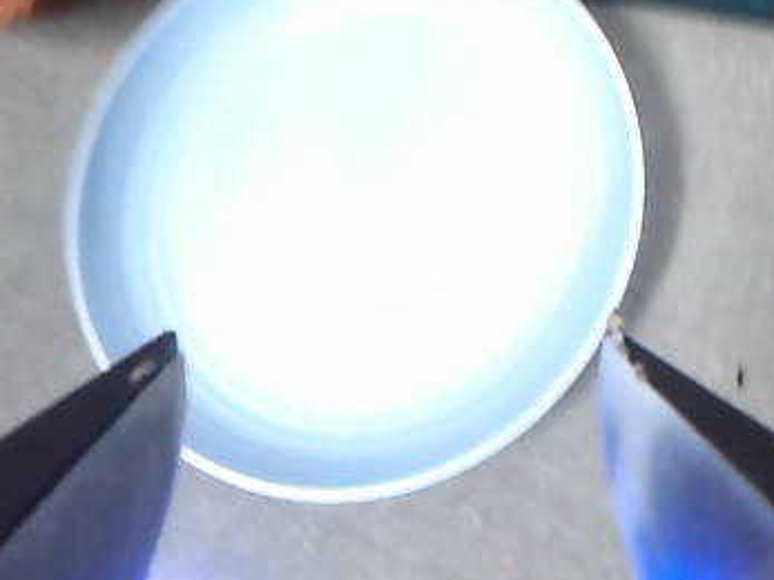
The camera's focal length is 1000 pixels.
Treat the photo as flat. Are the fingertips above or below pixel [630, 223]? Below
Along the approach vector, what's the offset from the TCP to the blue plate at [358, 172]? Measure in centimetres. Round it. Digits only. 22
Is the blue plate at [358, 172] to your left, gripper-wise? Yes
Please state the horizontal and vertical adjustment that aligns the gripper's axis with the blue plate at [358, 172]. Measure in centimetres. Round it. left: 1, down: 6
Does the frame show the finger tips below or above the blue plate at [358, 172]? Below
